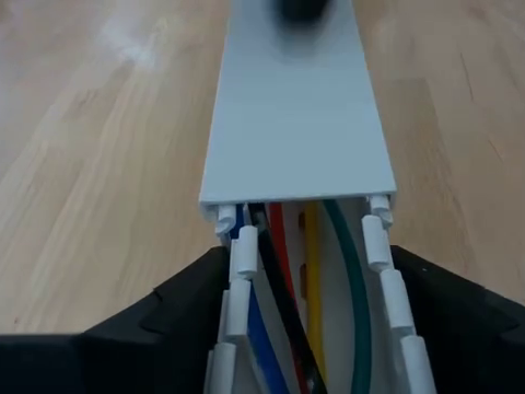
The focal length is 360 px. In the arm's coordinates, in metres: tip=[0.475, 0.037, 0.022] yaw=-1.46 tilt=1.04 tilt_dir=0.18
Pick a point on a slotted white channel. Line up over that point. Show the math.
Slotted white channel: at (396, 302)
Where the gripper would land: (311, 262)
Offset right in the picture: about 0.020 m
Offset up in the picture: about -0.021 m
Picture right, in the arm's axes = (cos(yaw), sin(yaw)) = (cos(-1.46), sin(-1.46)) = (0.111, -0.994)
Picture up, in the arm's axes = (-sin(yaw), cos(yaw)) = (0.994, 0.111)
Move = offset right * picture right + offset up * picture up = 0.020 * (0.111, -0.994) + (-0.021) * (0.994, 0.111) = (-0.019, -0.022) m
New position = tip + move = (0.475, 0.037) + (-0.019, -0.022) = (0.456, 0.015) m
Length of the move = sqrt((-0.019)^2 + (-0.022)^2) = 0.029 m
Lined up to begin with (within 0.02 m)? 0.029 >= 0.02, so no
